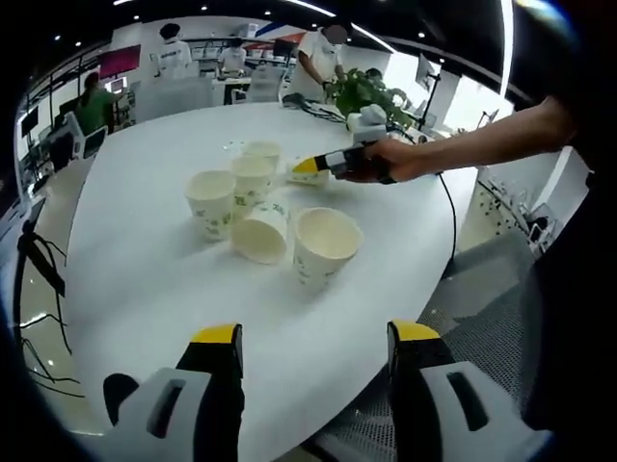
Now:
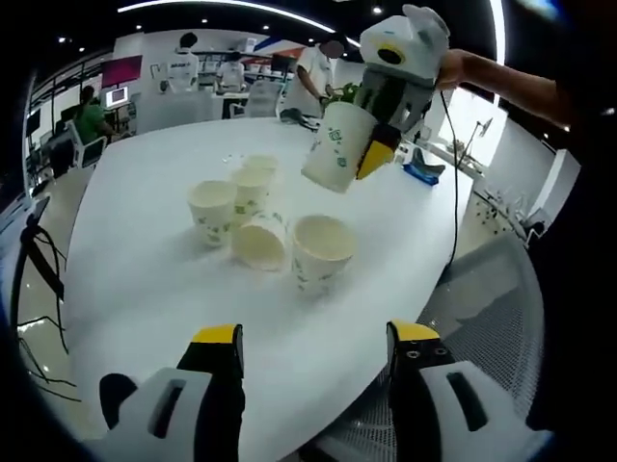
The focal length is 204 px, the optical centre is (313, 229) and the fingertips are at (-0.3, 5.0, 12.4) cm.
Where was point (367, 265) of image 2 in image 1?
[369, 259]
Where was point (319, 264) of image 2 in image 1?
[322, 261]
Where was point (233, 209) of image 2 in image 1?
[233, 200]
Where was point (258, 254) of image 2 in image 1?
[259, 248]
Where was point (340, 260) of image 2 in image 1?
[343, 258]
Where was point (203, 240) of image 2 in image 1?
[202, 233]
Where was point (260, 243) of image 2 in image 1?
[261, 238]
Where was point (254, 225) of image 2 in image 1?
[254, 219]
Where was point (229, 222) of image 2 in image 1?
[229, 214]
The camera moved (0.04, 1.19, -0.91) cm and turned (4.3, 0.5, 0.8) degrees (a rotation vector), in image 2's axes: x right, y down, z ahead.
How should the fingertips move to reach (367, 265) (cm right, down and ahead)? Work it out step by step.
In image 1: (369, 259)
Lens distortion: small
Corrected for the turn = (369, 259) rotated by (-4.3, -0.5, -0.8) degrees = (368, 274)
Parallax in y = 274 − 265 = 9 px, too small to triangulate
Depth ≈ 33.3 cm
Right of the camera ≈ 9.2 cm
Down from the camera ≈ 6.0 cm
From the fingertips = (right, down, depth) − fingertips = (9.2, 6.0, 33.3) − (-0.3, 5.0, 12.4) = (9.5, 1.0, 20.9) cm
Between the fingers? no
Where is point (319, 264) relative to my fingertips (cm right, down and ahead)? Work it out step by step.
In image 1: (322, 261)
Lens distortion: small
Corrected for the turn = (322, 261) rotated by (-4.3, -0.5, -0.8) degrees = (321, 277)
Parallax in y = 277 − 264 = 13 px
Pixels from centre = 277 − 229 = 48 px
Depth = (focal length × move down − pixels from centre × move ahead) ÷ parallax = (204 × 1.19 − 48 × (-0.91)) ÷ 13 = (242.76 − (-43.68)) ÷ 13 = 286.44 ÷ 13 = 22.0 cm
Right of the camera = (x − centre x) × depth ÷ focal length = (319 − 313) × 22.0 ÷ 204 = 0.6 cm
Down from the camera = (y − centre y) × depth ÷ focal length = (264 − 229) × 22.0 ÷ 204 = 3.8 cm
From the fingertips = (right, down, depth) − fingertips = (0.6, 3.8, 22.0) − (-0.3, 5.0, 12.4) = (0.9, -1.2, 9.6) cm
Between the fingers? no
